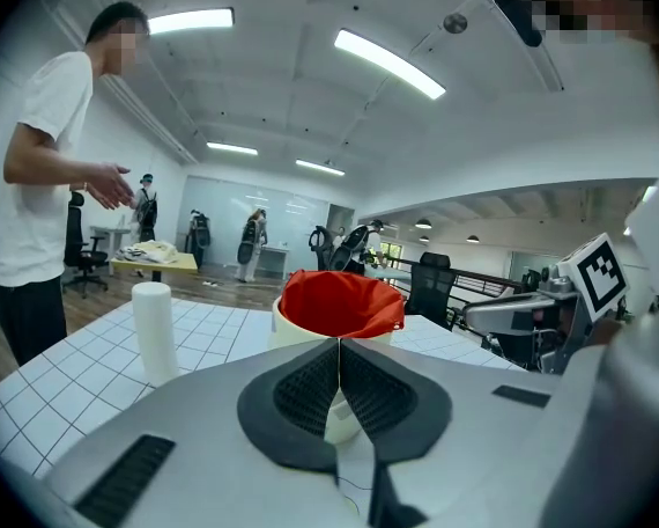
Find the distance between the spot at (x=239, y=204) and the camera. Round it. Answer in a sentence.
=> Measured from the camera, the spot at (x=239, y=204) is 4.5 metres away.
The spot at (x=424, y=169) is how far from the camera? Round it. Answer in a sentence.
=> The distance between the lens and the spot at (x=424, y=169) is 2.9 metres.
Which lies at the greater depth: the spot at (x=478, y=141) or the spot at (x=333, y=175)? Answer in a sentence.
=> Between the spot at (x=478, y=141) and the spot at (x=333, y=175), the greater distance from the camera belongs to the spot at (x=333, y=175).
Tell me the distance from the camera to the spot at (x=234, y=290). Round it. Tell me briefly.
=> The spot at (x=234, y=290) sits 2.9 metres from the camera.
